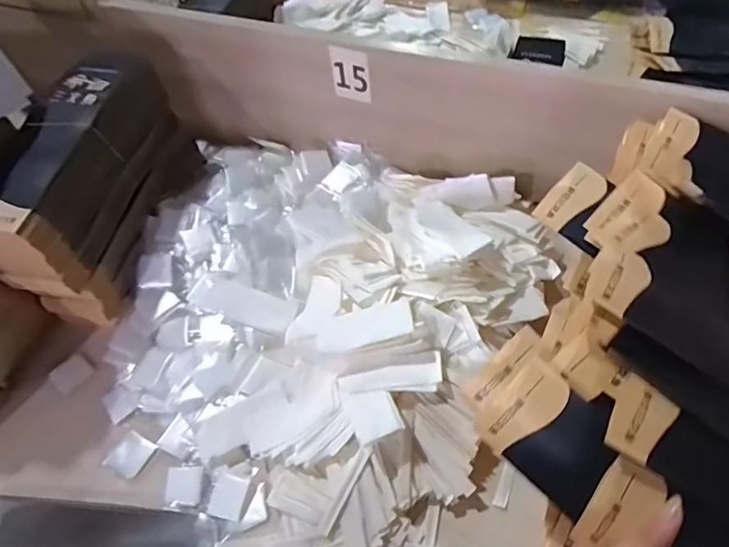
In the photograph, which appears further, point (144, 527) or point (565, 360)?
point (144, 527)

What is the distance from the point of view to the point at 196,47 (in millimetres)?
714

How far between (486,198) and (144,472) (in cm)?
48.7

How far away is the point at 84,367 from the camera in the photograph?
65.1 cm

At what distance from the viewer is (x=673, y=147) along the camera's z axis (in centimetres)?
47.7

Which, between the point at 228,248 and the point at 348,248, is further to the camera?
the point at 228,248

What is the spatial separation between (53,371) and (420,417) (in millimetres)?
440

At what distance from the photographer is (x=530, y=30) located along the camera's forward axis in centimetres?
87.0

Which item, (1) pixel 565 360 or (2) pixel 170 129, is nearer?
(1) pixel 565 360

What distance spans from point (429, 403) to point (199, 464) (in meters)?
0.25

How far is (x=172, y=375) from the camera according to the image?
1.972 feet

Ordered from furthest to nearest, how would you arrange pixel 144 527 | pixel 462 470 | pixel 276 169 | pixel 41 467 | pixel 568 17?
1. pixel 568 17
2. pixel 276 169
3. pixel 41 467
4. pixel 144 527
5. pixel 462 470

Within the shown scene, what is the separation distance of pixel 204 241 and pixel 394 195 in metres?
0.25

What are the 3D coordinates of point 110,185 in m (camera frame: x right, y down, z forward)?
(-0.289, -0.101, 0.654)

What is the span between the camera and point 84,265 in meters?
0.61

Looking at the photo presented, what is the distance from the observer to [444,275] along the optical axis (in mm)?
565

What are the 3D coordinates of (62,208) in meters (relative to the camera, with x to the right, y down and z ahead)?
(-0.305, -0.066, 0.588)

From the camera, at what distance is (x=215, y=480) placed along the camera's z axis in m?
0.55

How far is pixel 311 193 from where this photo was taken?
0.71m

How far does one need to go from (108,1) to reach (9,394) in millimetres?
519

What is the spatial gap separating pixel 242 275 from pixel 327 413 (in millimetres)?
210

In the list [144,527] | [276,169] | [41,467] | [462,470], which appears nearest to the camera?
[462,470]

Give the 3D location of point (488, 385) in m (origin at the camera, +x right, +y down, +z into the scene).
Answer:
(0.092, 0.083, 0.357)
